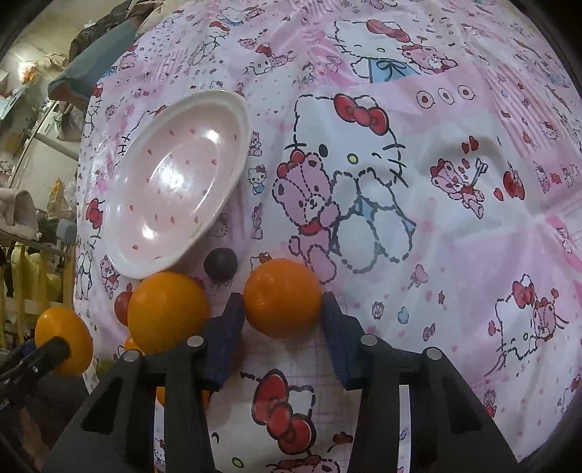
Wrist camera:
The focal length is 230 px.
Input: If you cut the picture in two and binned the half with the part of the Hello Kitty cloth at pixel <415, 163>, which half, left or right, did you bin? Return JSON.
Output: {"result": "right"}
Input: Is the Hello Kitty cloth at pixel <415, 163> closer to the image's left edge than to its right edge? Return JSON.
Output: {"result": "no"}
